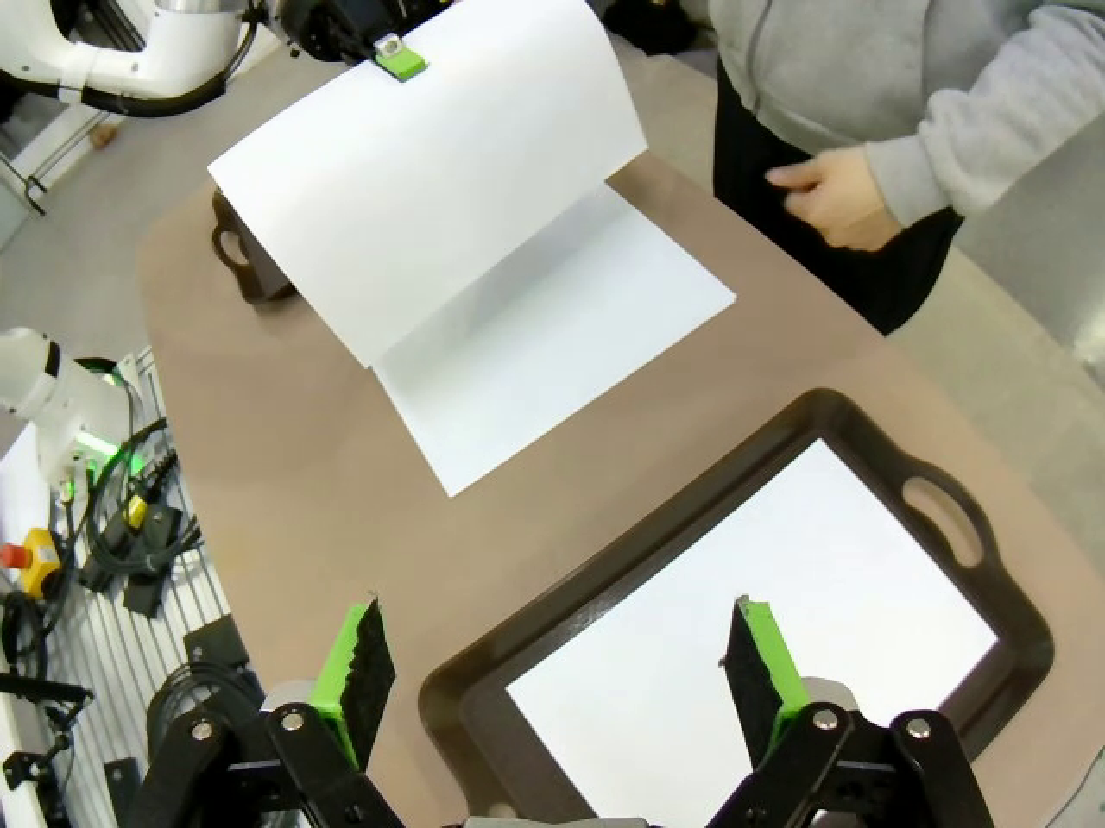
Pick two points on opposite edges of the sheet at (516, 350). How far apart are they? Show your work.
Actual size ≈ 29.4 cm
Endpoints: (409, 427), (670, 241)
Size in pixels = √((670 − 409)² + (427 − 241)²) = 320 px
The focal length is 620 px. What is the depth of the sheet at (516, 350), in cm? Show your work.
Depth = focal length × actual size ÷ size in pixels = 620 × 29.4 ÷ 320 = 57.0 cm
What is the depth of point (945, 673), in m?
0.356
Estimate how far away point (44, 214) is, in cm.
277.3
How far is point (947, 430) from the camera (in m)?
0.434
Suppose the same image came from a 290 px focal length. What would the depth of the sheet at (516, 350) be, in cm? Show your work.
Depth = focal length × actual size ÷ size in pixels = 290 × 29.4 ÷ 320 = 26.6 cm
